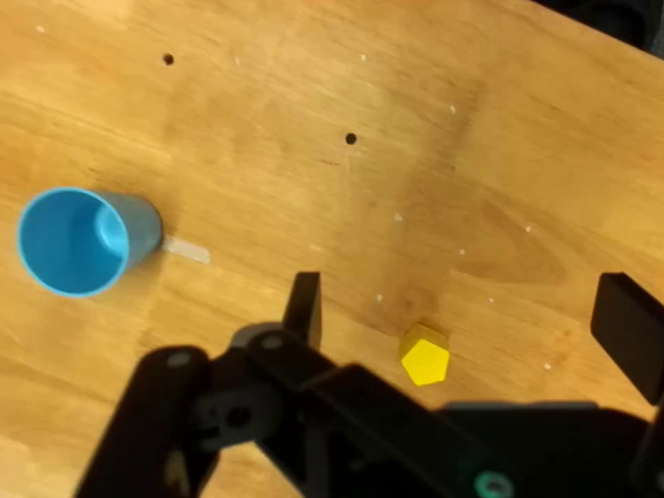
1. Find the distance between the spot at (381, 233) and the camera. Give it in centimetres. Tell me briefly.
About 43.1cm.
2. What's the range from the camera to the blue cup at (142, 225), in centimetres? Answer in a sentence.
It's 40.2cm away.
3. What's the distance to the yellow cube at (425, 362) from the camera position, in centimetres? Tell me briefly.
About 40.7cm from the camera.
